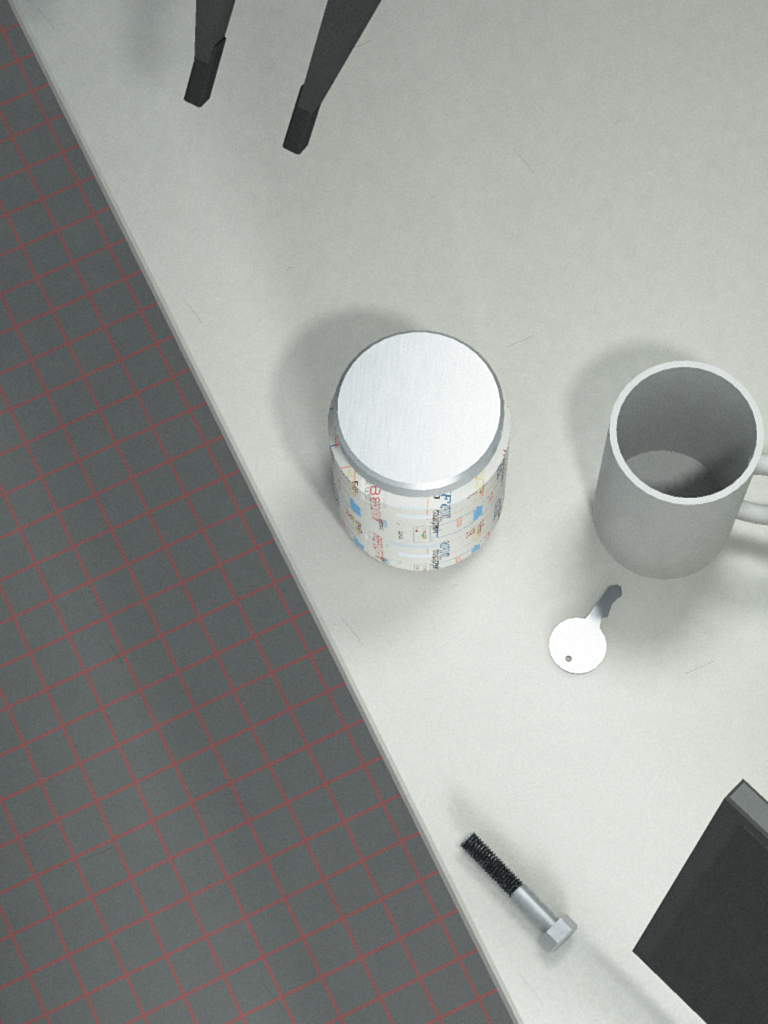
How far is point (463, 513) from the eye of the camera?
40.45 inches

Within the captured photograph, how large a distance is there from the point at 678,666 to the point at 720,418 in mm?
123

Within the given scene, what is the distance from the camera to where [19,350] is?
2.04 meters

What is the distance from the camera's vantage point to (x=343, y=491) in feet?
3.42

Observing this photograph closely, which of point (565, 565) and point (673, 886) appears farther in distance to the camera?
point (565, 565)

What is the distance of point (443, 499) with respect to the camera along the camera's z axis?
3.298ft

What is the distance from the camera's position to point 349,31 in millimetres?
872

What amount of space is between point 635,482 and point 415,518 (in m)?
0.10

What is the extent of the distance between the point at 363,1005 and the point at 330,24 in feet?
3.72

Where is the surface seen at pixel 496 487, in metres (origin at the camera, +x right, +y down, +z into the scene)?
(0.052, -0.011, 1.039)

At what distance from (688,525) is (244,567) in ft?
3.22

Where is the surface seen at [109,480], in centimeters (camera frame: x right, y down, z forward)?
(-24.3, -2.8, 199.3)

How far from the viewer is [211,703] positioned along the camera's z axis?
1925 mm

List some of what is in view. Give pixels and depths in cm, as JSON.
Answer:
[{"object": "jar", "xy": [419, 449], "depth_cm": 99.5}, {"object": "bolt", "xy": [521, 895], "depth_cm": 103.4}]

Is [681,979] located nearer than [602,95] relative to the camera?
Yes

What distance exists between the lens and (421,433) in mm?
997

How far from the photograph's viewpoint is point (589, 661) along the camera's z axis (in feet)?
3.54
